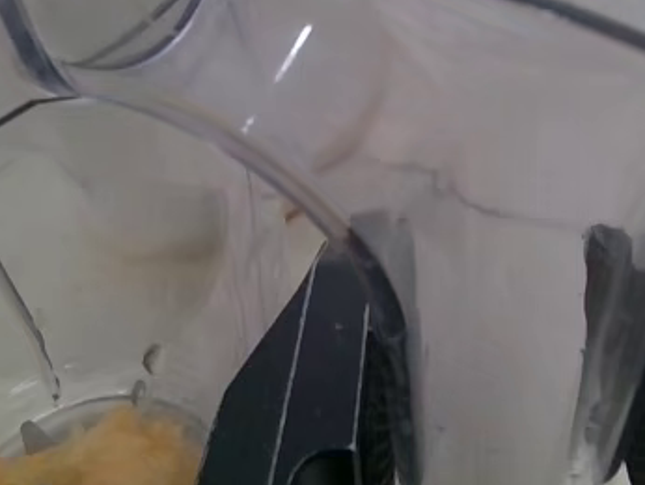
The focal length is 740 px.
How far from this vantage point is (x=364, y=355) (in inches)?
2.67

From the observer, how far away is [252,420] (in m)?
0.062

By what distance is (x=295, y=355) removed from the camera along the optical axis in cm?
6.6

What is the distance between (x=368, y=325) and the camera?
0.070 meters

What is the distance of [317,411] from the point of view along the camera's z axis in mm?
62

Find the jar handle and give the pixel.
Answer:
(511, 359)
